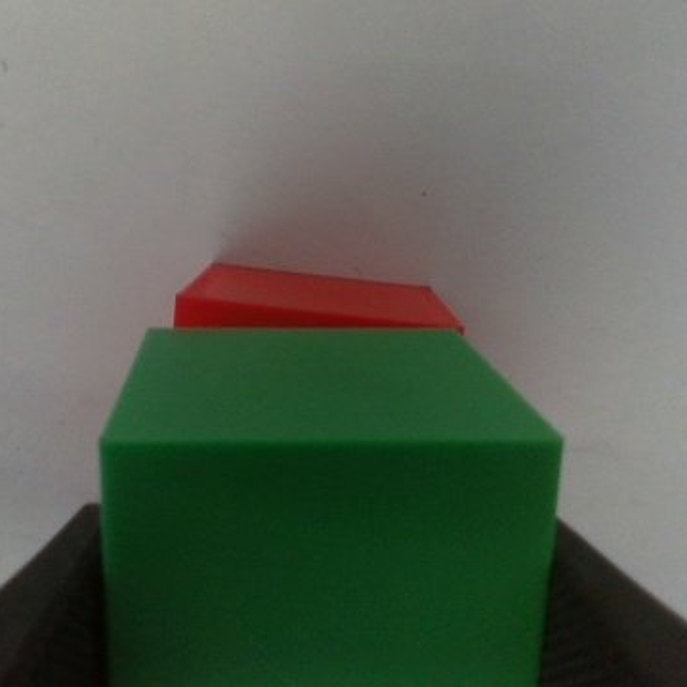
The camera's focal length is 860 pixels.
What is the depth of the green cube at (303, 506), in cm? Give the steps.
Real size ≈ 5.2 cm
Endpoints: (102, 506), (556, 506)
Size in pixels = 556 - 102 = 454 px
Distance from the camera = focal length · real size / size in pixels = 860 · 5.2 / 454 = 9.9 cm
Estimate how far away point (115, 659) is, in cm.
10.1
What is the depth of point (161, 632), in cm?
10.1
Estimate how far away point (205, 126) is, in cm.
18.7
